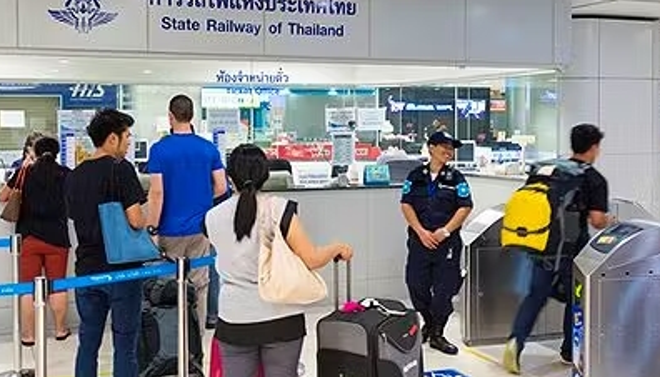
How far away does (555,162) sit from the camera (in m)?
5.37

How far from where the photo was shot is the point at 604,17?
371 inches

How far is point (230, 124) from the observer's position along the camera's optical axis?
26.4 feet

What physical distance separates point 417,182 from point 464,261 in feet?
2.50

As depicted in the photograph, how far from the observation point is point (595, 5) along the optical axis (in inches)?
345

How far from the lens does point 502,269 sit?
239 inches

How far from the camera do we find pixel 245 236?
323 centimetres

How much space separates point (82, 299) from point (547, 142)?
5.96 m

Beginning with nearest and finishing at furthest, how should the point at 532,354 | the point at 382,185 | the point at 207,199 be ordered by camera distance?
the point at 207,199 → the point at 532,354 → the point at 382,185

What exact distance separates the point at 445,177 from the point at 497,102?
3.54 m

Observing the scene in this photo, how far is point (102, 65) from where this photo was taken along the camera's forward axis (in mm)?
7283

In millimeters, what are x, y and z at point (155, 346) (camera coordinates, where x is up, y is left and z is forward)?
(-846, 936, 4749)

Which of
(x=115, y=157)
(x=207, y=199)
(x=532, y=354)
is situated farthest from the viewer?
(x=532, y=354)

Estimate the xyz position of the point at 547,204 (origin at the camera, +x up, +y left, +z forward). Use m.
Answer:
(-0.09, -1.22, 5.09)

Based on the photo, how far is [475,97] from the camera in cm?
909

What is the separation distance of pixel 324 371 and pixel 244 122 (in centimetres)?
495

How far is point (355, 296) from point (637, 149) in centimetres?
396

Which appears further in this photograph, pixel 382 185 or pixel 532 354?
pixel 382 185

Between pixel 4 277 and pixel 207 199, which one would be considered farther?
pixel 4 277

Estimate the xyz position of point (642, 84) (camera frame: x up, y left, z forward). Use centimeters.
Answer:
(108, -324, 950)

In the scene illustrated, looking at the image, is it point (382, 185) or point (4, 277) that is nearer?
point (4, 277)

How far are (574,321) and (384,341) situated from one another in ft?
6.46

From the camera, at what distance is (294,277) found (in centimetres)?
312
